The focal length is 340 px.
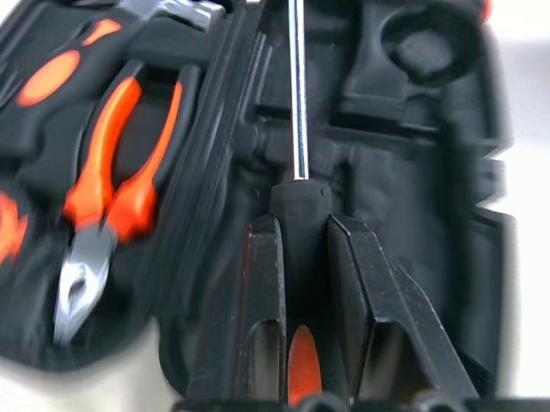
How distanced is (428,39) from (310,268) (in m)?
0.177

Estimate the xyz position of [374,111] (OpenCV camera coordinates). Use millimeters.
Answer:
(52, -51, 178)

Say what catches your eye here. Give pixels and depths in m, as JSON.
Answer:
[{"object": "orange-and-black screwdriver", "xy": [296, 93], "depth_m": 0.110}]

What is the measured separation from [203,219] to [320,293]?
8.1 cm

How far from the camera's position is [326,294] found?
0.276ft

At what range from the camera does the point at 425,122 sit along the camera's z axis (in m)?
0.178

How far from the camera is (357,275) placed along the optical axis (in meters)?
0.066

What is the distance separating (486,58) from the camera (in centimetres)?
18.3

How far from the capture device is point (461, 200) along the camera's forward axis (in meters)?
0.156

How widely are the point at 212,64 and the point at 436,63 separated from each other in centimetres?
12.6

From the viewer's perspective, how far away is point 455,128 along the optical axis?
17.5 centimetres

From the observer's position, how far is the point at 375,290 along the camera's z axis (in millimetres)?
62

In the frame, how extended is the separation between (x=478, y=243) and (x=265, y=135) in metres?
0.110

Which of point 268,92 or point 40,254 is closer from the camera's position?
point 40,254

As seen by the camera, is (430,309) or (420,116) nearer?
(430,309)

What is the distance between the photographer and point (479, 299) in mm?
139

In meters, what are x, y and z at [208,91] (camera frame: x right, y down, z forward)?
(-0.034, -0.059, 0.173)

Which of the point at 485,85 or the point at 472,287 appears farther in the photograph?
the point at 485,85
